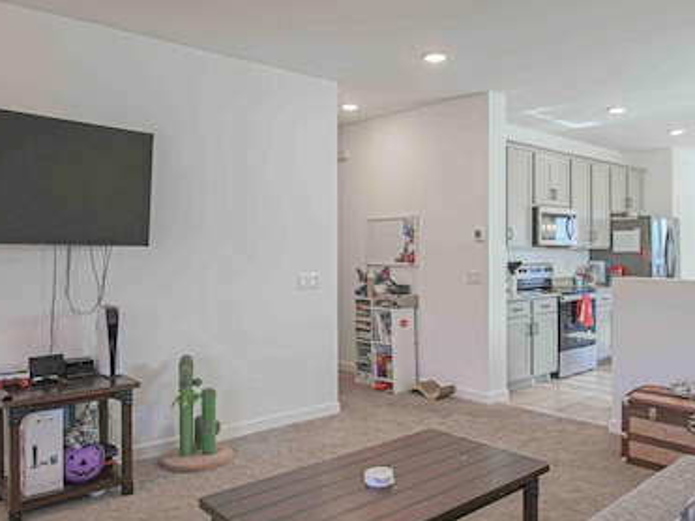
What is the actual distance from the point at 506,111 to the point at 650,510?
4411 millimetres

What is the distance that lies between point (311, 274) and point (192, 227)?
1047 millimetres

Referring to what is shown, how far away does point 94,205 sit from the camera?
11.5ft

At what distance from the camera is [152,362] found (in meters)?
3.94

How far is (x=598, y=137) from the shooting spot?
710 cm

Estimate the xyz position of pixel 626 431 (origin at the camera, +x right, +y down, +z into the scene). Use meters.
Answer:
(1.73, 1.06, 3.59)

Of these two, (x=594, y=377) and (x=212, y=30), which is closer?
(x=212, y=30)

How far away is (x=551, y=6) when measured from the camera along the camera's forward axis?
3237 millimetres

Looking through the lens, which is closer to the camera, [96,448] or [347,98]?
[96,448]

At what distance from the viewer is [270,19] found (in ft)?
11.6

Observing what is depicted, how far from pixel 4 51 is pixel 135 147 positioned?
81 centimetres

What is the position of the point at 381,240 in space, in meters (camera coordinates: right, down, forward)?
(0.35, -0.20, 6.02)

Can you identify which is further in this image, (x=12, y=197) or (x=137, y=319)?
(x=137, y=319)

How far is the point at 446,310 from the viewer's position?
5.39 meters

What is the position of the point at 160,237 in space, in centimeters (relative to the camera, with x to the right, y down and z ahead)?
(-119, -15, 397)

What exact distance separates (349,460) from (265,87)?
9.77ft

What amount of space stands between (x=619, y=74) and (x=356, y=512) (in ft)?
13.0

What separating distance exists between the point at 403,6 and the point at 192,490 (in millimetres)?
2927

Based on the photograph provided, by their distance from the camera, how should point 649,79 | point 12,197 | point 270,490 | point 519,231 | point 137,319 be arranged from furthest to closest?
1. point 519,231
2. point 649,79
3. point 137,319
4. point 12,197
5. point 270,490

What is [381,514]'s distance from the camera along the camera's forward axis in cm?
190

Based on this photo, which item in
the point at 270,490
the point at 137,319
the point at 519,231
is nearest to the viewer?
the point at 270,490

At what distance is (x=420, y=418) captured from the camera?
15.3 feet

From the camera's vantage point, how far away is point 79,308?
367 centimetres
